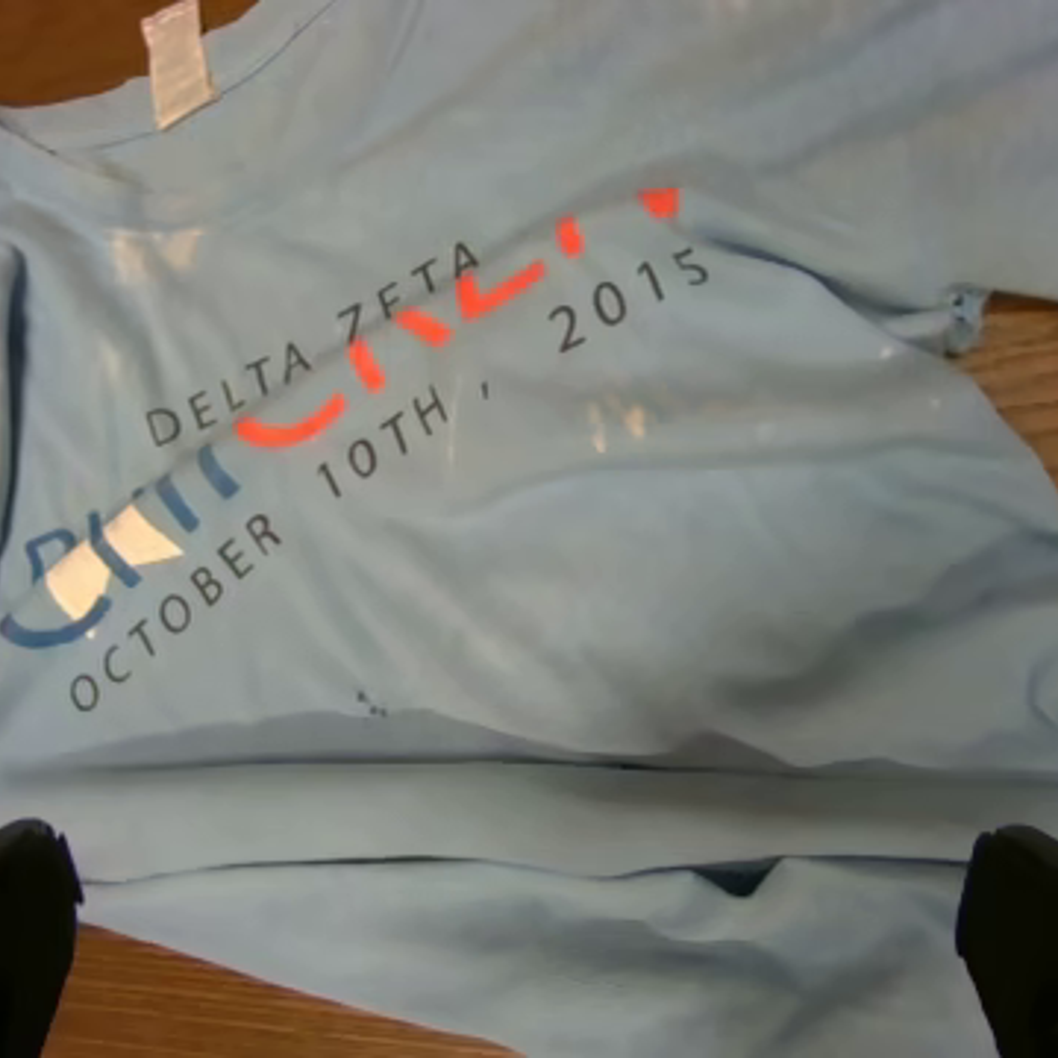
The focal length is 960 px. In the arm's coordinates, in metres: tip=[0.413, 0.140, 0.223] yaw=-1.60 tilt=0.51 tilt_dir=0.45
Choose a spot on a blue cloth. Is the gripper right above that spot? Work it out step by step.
Blue cloth: at (509, 601)
Where the gripper would land: (692, 643)
Error right in the image: about -0.063 m
Error up in the image: about 0.013 m
Image right, in the arm's axes = (cos(yaw), sin(yaw)) = (cos(-1.60), sin(-1.60)) = (-0.029, -1.000)
Image up, in the arm's axes = (-sin(yaw), cos(yaw)) = (1.000, -0.029)
Move = error right * image right + error up * image up = -0.063 * (-0.029, -1.000) + 0.013 * (1.000, -0.029) = (0.015, 0.063) m
Goal = tip + move = (0.413, 0.140) + (0.015, 0.063) = (0.428, 0.203) m
Length of the move = sqrt(0.015^2 + 0.063^2) = 0.065 m
Lined up (within 0.02 m)? 0.065 >= 0.02, so no
